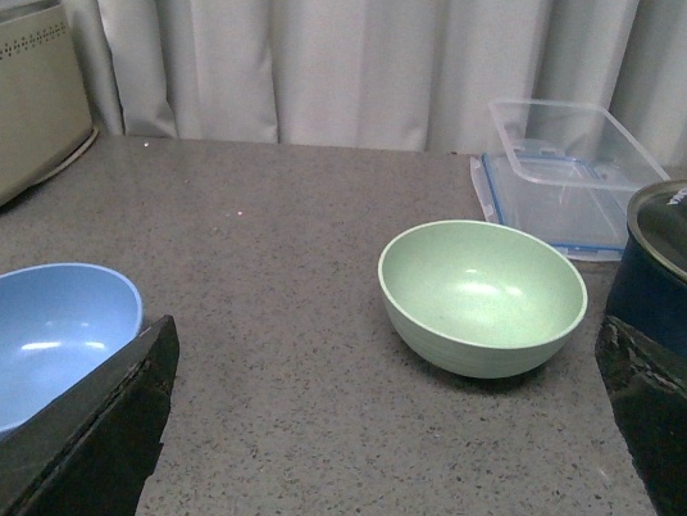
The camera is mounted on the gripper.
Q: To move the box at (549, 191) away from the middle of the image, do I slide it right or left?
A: right
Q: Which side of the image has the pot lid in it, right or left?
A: right
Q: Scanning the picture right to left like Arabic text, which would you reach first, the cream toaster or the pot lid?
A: the pot lid
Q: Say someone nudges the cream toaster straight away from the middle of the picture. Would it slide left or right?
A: left
